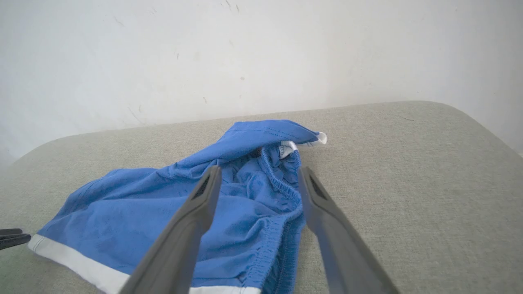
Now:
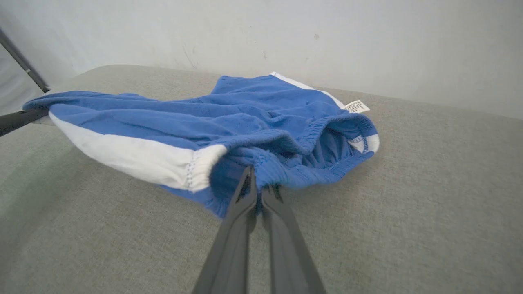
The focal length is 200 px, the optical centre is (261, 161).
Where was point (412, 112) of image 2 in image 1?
[322, 116]
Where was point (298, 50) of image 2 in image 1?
[230, 91]
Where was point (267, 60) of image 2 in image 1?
[208, 104]
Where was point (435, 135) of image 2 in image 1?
[339, 127]
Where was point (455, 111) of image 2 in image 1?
[351, 108]
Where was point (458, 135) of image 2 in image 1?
[354, 122]
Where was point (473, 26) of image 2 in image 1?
[346, 49]
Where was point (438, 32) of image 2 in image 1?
[325, 58]
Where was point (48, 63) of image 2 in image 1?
out of view
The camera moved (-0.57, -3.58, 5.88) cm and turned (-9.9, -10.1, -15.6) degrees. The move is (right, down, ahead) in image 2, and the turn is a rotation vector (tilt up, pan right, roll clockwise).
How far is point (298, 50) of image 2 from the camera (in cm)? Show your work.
Same point in image 1: (230, 91)
Lens distortion: small
With the camera's turn undone = (230, 91) rotated by (9.9, 10.1, 15.6) degrees = (291, 48)
Disparity in x = 291 - 298 = -7 px, too small to triangulate
Depth by eye ~ 44.3 cm
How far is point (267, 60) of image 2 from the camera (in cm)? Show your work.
Same point in image 1: (208, 104)
Lens distortion: small
With the camera's turn undone = (208, 104) rotated by (9.9, 10.1, 15.6) degrees = (264, 58)
Disparity in x = 264 - 267 = -3 px, too small to triangulate
Depth by eye ~ 49.1 cm
